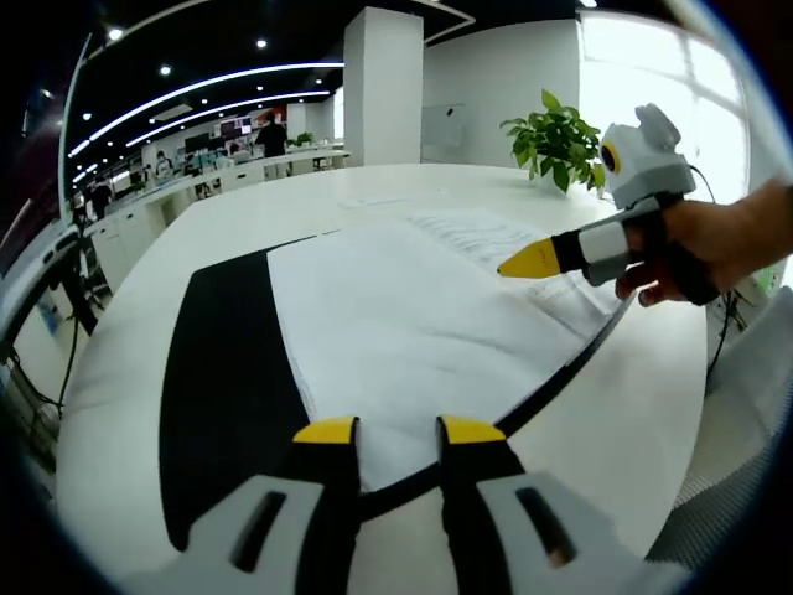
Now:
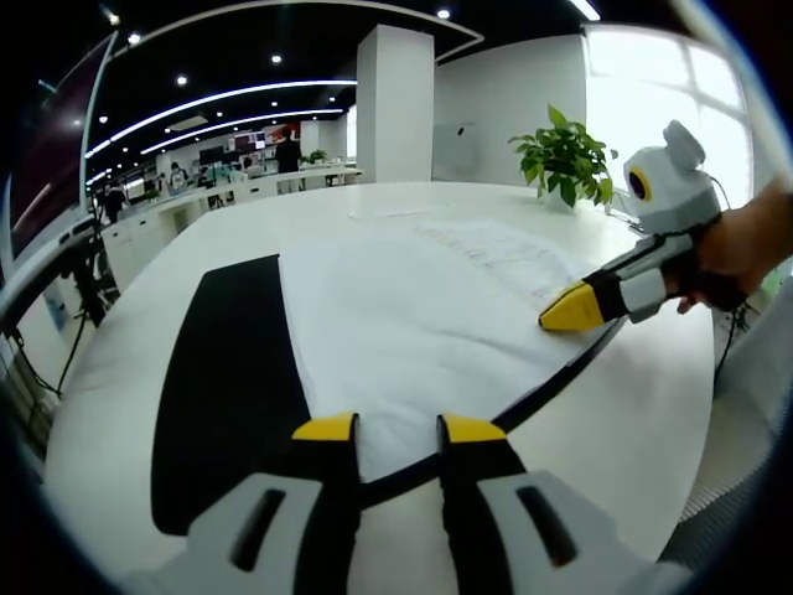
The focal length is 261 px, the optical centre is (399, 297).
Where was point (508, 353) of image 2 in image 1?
[506, 355]
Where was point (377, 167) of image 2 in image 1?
[365, 150]
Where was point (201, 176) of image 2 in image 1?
[187, 164]
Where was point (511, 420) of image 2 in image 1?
[511, 425]
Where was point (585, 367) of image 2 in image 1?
[582, 367]
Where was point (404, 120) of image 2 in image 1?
[392, 102]
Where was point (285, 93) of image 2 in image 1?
[271, 77]
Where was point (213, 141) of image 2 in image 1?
[198, 129]
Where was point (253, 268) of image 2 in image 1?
[242, 265]
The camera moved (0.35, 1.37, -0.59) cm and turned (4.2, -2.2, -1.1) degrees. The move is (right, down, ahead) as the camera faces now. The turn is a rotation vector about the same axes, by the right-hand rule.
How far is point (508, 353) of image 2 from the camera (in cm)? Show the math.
Match in image 1: (506, 355)
Lens distortion: too large to triangulate
Estimated depth ≈ 15.6 cm
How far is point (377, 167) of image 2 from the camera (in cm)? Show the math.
Match in image 1: (365, 150)
Lens distortion: too large to triangulate
Estimated depth ≈ 257.8 cm
